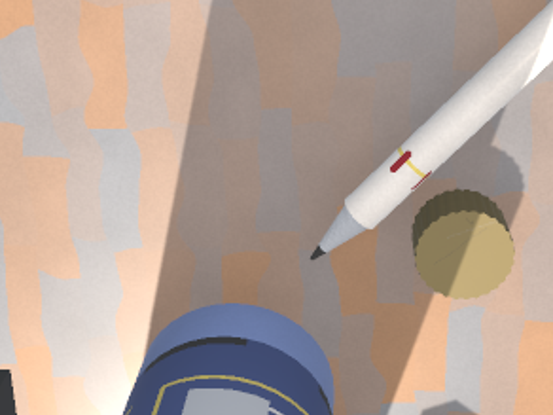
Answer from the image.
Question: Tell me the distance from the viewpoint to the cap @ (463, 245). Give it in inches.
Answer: about 8.0in

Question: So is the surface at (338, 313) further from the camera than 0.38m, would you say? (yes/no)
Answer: no

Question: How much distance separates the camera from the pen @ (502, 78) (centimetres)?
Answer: about 18.8cm

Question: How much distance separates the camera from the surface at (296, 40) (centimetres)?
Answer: about 19.8cm

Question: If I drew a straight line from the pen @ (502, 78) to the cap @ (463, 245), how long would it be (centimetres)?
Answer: about 4.0cm

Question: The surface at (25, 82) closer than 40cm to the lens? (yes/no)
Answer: yes

